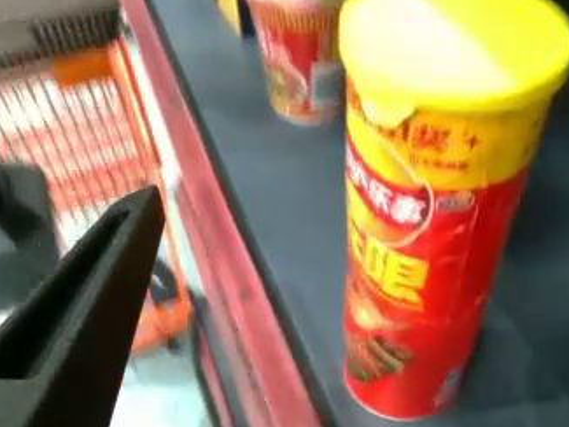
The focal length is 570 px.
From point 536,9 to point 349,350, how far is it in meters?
0.19

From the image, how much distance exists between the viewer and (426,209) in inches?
7.33

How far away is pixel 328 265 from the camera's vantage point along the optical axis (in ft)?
1.24

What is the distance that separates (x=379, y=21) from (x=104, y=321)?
12.8cm

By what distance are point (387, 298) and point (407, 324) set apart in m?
0.02

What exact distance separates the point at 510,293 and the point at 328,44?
221 mm

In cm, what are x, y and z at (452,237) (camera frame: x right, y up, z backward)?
(5.9, -0.8, -19.4)

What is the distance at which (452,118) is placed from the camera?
15.6 cm

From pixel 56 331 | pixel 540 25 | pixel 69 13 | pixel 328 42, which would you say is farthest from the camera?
pixel 69 13

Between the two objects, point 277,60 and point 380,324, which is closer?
point 380,324

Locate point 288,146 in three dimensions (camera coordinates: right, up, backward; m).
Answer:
(0.004, 0.054, -0.462)

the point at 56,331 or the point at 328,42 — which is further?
the point at 328,42

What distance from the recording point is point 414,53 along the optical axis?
16.5 centimetres

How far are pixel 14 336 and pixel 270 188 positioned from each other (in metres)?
0.35

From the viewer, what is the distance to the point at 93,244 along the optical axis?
0.10 metres

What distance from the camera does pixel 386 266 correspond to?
0.22 metres

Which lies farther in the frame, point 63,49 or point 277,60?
point 63,49

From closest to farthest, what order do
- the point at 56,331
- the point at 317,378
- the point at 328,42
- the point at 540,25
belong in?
the point at 56,331 → the point at 540,25 → the point at 317,378 → the point at 328,42

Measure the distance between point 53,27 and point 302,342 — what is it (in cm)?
66.7

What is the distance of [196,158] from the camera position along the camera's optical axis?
460 millimetres

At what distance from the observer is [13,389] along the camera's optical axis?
0.08 metres

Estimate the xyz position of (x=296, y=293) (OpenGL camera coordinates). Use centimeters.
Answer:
(0.9, -5.1, -36.6)

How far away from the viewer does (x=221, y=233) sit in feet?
1.33
